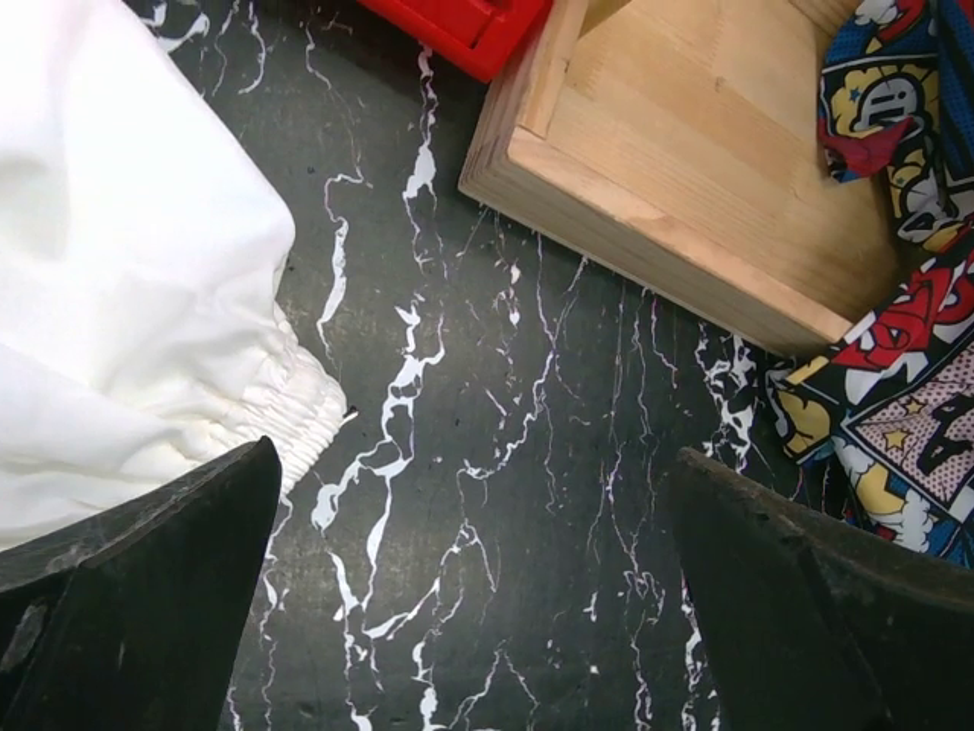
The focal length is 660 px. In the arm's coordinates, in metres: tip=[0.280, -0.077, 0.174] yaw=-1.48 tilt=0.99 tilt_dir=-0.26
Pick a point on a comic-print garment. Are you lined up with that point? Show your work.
Comic-print garment: at (967, 399)
Going straight down, the gripper lands at: (325, 424)
Error right in the image: about 0.395 m
Error up in the image: about 0.007 m
Image right, in the arm's axes = (cos(yaw), sin(yaw)) = (cos(-1.48), sin(-1.48)) = (0.091, -0.996)
Image up, in the arm's axes = (-sin(yaw), cos(yaw)) = (0.996, 0.091)
Move = error right * image right + error up * image up = 0.395 * (0.091, -0.996) + 0.007 * (0.996, 0.091) = (0.043, -0.393) m
Goal = tip + move = (0.280, -0.077) + (0.043, -0.393) = (0.323, -0.470) m
Length of the move = sqrt(0.043^2 + (-0.393)^2) = 0.395 m
Lined up (within 0.02 m)? 0.395 >= 0.02, so no
